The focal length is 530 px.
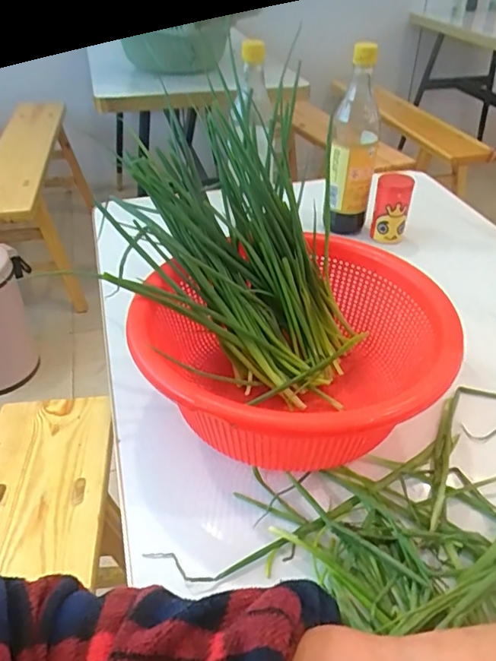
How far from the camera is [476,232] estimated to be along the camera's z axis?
32.20 inches

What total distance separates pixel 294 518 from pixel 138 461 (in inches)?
5.91

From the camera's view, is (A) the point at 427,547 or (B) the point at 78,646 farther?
(A) the point at 427,547

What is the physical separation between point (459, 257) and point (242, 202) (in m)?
0.38

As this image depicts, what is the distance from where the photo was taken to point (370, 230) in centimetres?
81.9

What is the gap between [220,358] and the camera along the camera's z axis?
1.773 feet

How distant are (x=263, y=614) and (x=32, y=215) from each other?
1471mm

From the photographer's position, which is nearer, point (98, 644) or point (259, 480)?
point (98, 644)

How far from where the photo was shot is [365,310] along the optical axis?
56.9 cm

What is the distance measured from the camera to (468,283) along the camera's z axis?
703 mm

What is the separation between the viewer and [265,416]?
0.36 meters

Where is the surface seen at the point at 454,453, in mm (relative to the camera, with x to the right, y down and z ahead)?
(184, 109, 471)

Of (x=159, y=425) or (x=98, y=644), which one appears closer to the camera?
(x=98, y=644)

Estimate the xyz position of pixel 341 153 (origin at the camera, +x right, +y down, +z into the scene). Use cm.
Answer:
(13.2, -24.9, 74.2)

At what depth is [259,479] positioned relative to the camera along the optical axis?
1.479 feet

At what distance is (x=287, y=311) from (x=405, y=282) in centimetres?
12.1

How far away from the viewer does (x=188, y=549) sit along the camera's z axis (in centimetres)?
40.9

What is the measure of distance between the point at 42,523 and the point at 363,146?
0.68 m

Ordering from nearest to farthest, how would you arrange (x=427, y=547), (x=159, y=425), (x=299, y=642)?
(x=299, y=642) → (x=427, y=547) → (x=159, y=425)

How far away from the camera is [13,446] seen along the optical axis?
2.722 feet

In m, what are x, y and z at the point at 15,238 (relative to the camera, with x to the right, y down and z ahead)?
(-0.723, -0.285, 1.649)

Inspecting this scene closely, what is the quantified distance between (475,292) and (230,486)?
1.402ft

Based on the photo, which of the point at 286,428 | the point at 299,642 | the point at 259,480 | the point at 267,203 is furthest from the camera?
the point at 267,203
